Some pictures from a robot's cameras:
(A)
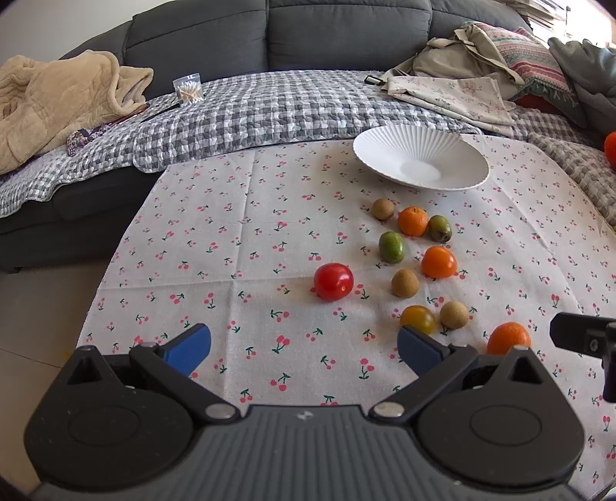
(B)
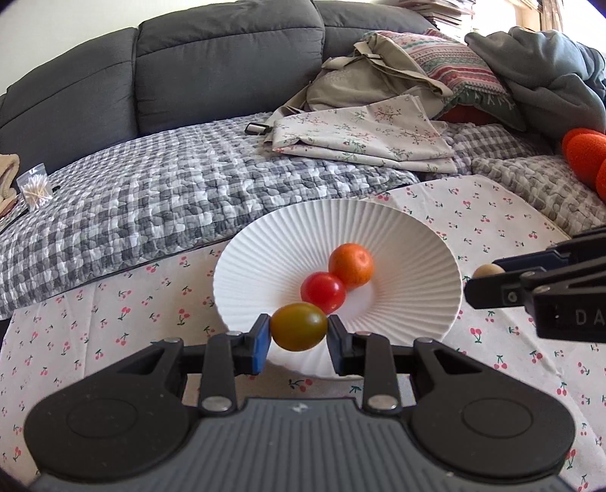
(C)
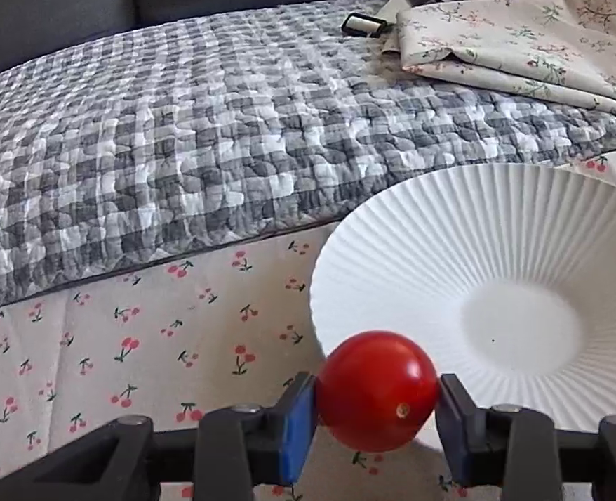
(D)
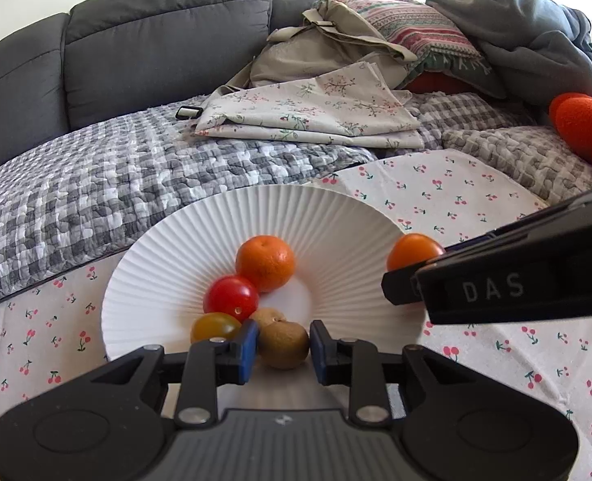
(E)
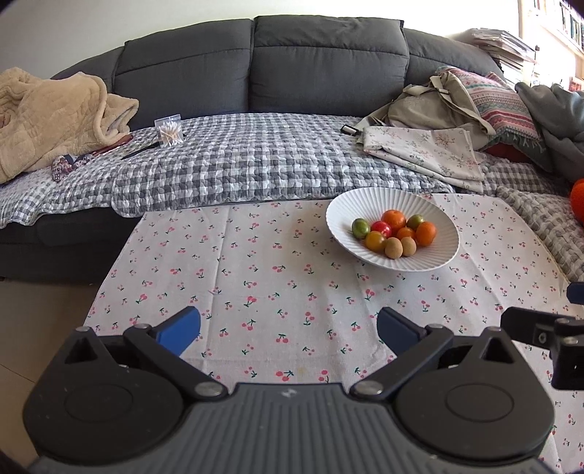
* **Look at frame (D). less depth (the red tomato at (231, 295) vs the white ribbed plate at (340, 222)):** the red tomato
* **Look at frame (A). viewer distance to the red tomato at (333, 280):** 26.1cm
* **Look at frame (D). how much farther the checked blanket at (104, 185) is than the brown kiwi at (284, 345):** 14.4cm
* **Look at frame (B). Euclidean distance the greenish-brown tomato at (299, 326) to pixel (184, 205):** 25.9cm
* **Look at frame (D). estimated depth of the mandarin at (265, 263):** 20.3cm
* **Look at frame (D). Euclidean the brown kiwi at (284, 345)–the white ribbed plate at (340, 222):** 12.9cm
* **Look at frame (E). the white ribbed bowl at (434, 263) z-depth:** 32.9cm
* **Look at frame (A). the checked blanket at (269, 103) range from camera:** 52.4cm
